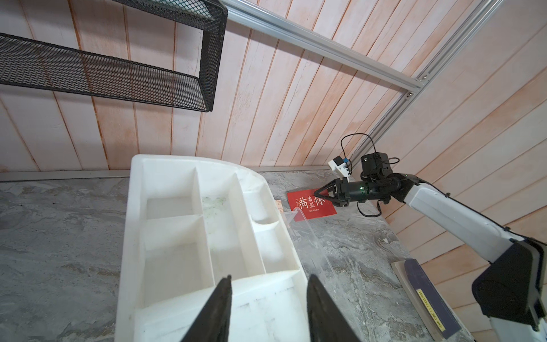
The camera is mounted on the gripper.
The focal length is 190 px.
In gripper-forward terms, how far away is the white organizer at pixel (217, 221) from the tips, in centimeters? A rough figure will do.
Approximately 13 cm.
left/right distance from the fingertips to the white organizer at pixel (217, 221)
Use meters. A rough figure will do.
For the white organizer at pixel (217, 221): 0.06 m left.
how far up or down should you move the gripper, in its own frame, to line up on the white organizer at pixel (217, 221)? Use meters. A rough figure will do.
The up/down offset of the white organizer at pixel (217, 221) from the tool axis, in the end effector's frame, is 0.07 m down.
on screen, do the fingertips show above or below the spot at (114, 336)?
In the image, the fingertips are above the spot at (114, 336).
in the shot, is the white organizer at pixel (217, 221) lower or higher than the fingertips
The white organizer at pixel (217, 221) is higher in the shot.
